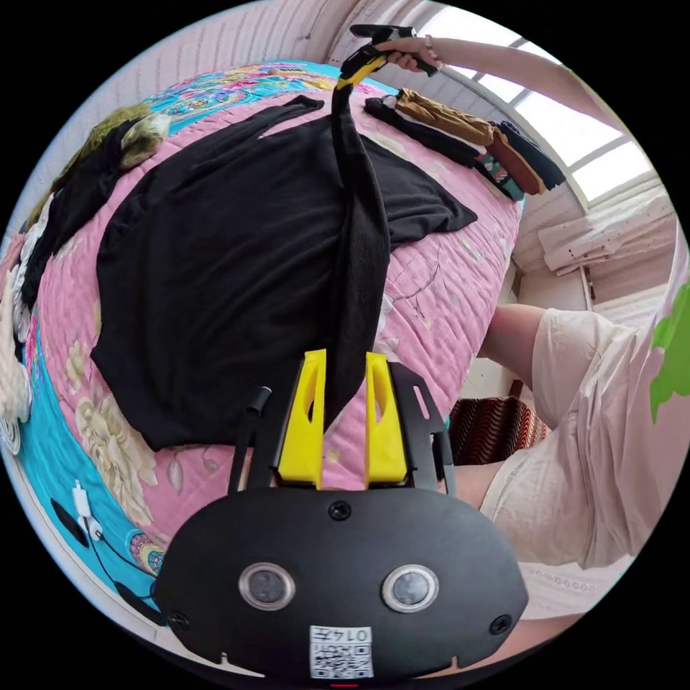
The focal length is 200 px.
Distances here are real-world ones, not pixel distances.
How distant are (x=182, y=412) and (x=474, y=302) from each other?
1.789 feet

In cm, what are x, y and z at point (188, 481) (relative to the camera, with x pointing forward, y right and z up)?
(17.7, -20.5, -16.7)

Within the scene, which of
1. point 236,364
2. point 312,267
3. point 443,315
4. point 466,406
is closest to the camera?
point 236,364

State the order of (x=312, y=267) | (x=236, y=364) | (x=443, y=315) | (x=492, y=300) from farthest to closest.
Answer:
(x=492, y=300)
(x=443, y=315)
(x=312, y=267)
(x=236, y=364)

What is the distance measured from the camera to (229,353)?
21.0 centimetres

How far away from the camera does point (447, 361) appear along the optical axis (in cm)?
33.7

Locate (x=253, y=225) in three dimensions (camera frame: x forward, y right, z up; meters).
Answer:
(0.243, -0.139, 0.186)

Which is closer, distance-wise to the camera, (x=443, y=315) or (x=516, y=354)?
(x=443, y=315)

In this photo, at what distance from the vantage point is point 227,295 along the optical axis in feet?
0.705

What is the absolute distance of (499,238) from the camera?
482 millimetres

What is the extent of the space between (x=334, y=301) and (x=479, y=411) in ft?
2.057

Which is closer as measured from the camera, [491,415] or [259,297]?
[259,297]

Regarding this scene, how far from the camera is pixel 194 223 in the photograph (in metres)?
0.219

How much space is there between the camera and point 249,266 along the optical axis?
22.9cm

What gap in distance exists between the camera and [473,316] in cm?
37.7

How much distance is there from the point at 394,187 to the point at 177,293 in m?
0.472

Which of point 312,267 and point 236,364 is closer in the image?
point 236,364

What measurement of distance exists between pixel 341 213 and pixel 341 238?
7.0cm

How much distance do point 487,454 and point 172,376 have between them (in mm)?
777

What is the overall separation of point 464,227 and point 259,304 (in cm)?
53.6

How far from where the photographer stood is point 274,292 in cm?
22.8

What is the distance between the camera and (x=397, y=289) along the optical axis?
1.027ft

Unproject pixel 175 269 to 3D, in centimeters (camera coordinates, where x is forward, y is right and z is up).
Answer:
(20.7, -24.2, 11.6)
